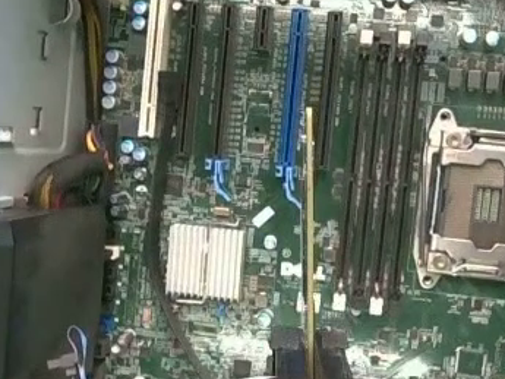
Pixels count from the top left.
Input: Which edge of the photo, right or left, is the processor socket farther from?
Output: Left.
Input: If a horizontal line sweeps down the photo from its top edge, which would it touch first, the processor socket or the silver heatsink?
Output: The processor socket.
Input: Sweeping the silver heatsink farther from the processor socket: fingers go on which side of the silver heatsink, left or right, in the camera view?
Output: Right.
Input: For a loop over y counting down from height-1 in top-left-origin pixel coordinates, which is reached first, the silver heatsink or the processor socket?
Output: The silver heatsink.
